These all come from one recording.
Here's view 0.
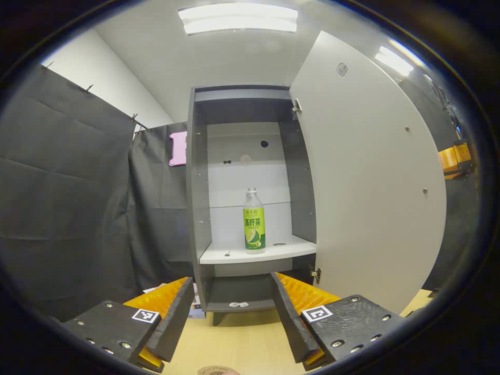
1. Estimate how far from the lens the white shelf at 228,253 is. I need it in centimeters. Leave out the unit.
49.9
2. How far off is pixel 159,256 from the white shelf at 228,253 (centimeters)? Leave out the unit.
77.4
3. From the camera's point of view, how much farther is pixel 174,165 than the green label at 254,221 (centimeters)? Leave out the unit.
71.3
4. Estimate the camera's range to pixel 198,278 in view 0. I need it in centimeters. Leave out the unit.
39.8
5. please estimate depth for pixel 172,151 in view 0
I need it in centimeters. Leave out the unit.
124.6
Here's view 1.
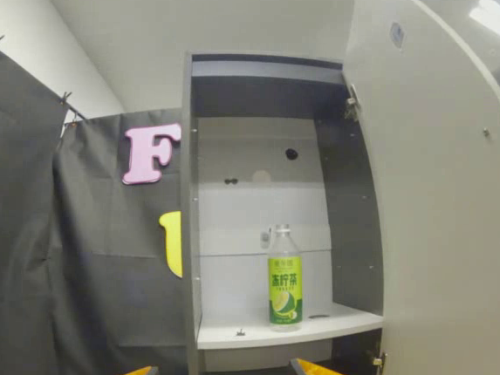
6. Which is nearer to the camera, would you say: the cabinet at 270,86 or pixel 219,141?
cabinet at 270,86
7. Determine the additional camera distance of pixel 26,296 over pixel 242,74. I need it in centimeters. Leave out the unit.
12.8
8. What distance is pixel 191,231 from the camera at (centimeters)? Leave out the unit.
46.8
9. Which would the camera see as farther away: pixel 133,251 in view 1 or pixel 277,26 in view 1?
pixel 277,26 in view 1
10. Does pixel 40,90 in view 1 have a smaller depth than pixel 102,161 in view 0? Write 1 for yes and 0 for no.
0
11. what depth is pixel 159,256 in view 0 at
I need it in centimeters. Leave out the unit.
94.1
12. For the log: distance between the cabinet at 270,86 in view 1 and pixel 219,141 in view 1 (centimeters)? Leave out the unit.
27.2
